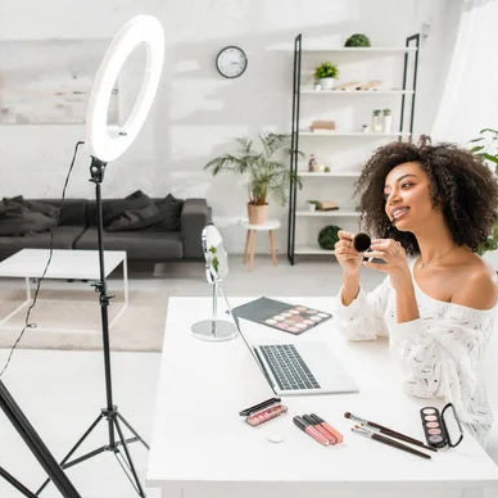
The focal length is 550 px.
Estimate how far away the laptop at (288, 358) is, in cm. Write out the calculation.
Edges: (230, 310), (357, 391)
Physical span parallel to the image plane: about 35.7 cm
Apparent span = sqrt((357 - 230)^2 + (391 - 310)^2) = 151 px
Depth = focal length * physical span / apparent span = 550 * 35.7 / 151 = 130.0 cm
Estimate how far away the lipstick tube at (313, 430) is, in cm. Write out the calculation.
Edges: (293, 417), (329, 445)
Physical span parallel to the image plane: about 8.8 cm
Apparent span = sqrt((329 - 293)^2 + (445 - 417)^2) = 46 px
Depth = focal length * physical span / apparent span = 550 * 8.8 / 46 = 105.2 cm
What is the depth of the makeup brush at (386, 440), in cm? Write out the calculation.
Edges: (352, 426), (431, 458)
Physical span parallel to the image plane: about 15.9 cm
Apparent span = sqrt((431 - 352)^2 + (458 - 426)^2) = 85 px
Depth = focal length * physical span / apparent span = 550 * 15.9 / 85 = 102.9 cm
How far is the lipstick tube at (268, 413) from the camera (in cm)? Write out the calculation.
Edges: (246, 423), (286, 406)
Physical span parallel to the image plane: about 8.7 cm
Apparent span = sqrt((286 - 246)^2 + (423 - 406)^2) = 43 px
Depth = focal length * physical span / apparent span = 550 * 8.7 / 43 = 111.3 cm
